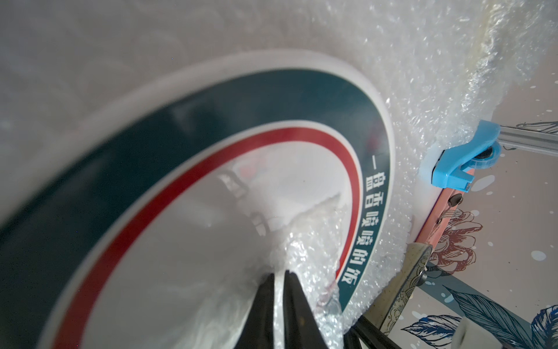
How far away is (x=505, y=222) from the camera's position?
0.559 meters

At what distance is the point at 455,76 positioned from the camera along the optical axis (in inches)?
5.87

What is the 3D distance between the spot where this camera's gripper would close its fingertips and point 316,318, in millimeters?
55

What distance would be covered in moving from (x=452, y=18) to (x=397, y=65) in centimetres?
5.0

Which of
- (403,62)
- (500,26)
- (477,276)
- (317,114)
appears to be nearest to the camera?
(317,114)

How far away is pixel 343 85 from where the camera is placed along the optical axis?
0.074m

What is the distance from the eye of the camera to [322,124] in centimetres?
7.8

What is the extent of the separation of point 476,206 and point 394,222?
68.7 cm

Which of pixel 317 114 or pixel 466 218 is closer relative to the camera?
pixel 317 114

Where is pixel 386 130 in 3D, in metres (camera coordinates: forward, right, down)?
(0.109, 0.060, -0.022)

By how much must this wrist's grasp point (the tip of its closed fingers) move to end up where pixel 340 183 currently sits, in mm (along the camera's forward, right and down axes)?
(14, 35, -44)

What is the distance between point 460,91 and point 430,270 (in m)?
0.684

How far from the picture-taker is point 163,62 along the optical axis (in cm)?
4.5

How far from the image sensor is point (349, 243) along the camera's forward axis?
139mm

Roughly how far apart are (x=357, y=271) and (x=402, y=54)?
0.141 meters

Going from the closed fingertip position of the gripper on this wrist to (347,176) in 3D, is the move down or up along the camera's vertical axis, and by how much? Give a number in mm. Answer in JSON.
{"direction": "up", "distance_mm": 48}

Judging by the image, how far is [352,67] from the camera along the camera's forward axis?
0.075 meters

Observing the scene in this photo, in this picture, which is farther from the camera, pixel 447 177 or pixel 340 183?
pixel 447 177

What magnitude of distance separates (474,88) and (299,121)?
7.87 inches

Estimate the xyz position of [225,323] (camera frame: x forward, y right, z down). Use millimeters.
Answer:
(84, -23, 61)

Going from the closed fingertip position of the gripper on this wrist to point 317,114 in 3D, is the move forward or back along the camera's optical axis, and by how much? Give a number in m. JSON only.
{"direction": "back", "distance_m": 0.021}

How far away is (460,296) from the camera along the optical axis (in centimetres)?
57.8

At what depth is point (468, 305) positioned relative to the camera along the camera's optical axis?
56.2 centimetres

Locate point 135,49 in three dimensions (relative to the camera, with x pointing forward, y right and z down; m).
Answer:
(0.043, -0.031, -0.025)

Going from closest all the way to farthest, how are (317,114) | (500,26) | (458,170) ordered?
(317,114) → (500,26) → (458,170)

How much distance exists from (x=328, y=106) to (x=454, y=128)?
208 millimetres
